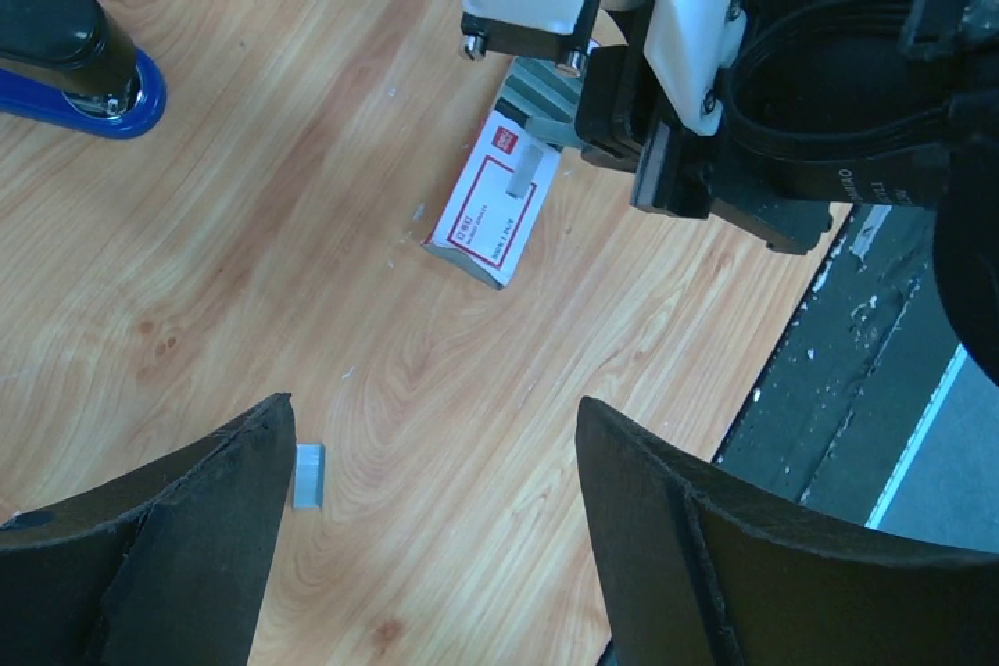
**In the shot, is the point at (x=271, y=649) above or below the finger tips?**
below

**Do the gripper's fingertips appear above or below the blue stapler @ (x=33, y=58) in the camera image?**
below

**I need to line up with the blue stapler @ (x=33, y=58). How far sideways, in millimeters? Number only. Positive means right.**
-119

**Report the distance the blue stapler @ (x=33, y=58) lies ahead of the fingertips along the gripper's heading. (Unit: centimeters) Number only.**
9.4

